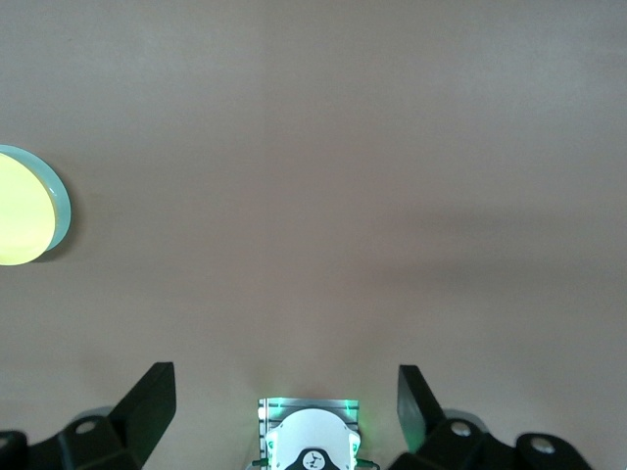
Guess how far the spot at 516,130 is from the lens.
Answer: Seen from the camera, the spot at 516,130 lies at a depth of 578 millimeters.
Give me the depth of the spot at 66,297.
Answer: Seen from the camera, the spot at 66,297 lies at a depth of 665 millimeters.
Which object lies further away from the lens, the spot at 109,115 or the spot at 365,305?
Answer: As for the spot at 109,115 and the spot at 365,305, the farther away is the spot at 365,305.
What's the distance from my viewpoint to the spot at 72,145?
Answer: The estimated depth of the spot at 72,145 from the camera is 589 millimeters.
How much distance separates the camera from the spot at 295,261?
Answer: The spot at 295,261 is at a depth of 644 millimeters.
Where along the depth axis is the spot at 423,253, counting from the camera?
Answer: In this image, the depth of the spot at 423,253 is roughly 637 millimeters.
